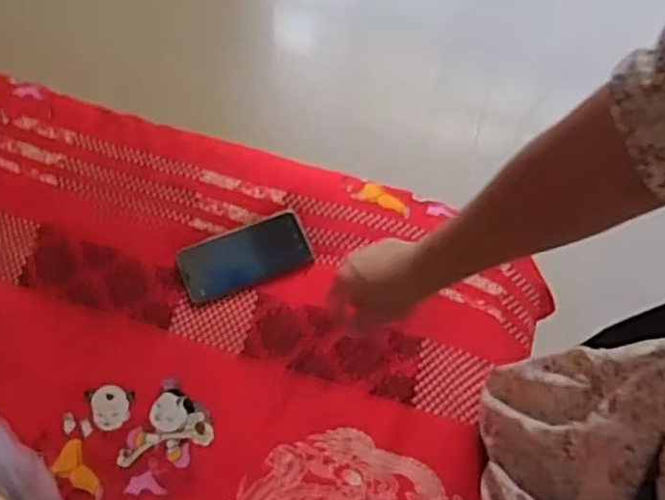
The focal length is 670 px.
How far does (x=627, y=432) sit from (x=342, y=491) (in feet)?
1.134

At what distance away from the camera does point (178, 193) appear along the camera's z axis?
2.819ft

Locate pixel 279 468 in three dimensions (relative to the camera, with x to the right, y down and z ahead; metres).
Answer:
(-0.058, 0.235, 0.714)

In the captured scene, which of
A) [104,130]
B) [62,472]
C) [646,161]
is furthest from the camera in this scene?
[104,130]

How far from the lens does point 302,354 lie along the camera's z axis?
0.775m

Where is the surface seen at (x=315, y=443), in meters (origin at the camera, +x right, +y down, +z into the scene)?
(-0.020, 0.209, 0.725)

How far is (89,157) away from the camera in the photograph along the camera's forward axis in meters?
0.872

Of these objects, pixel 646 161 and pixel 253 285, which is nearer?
pixel 646 161

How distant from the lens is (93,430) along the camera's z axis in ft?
2.353

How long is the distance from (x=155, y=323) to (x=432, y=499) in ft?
1.195

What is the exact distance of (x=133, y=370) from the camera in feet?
2.471

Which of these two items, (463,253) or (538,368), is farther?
(538,368)

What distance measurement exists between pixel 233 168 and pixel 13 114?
0.321m

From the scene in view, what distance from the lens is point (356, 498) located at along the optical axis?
0.699 meters

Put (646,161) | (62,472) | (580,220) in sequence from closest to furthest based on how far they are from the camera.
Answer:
(646,161) → (580,220) → (62,472)

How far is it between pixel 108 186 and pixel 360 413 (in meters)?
0.435

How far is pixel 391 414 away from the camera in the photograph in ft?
2.434

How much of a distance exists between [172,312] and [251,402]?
146 mm

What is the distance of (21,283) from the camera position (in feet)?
2.574

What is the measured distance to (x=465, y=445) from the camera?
723mm

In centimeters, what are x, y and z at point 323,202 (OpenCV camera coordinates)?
(-1.5, -6.2, 86.8)

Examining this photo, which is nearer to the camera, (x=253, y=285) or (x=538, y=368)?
(x=538, y=368)

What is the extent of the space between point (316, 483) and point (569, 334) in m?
0.427
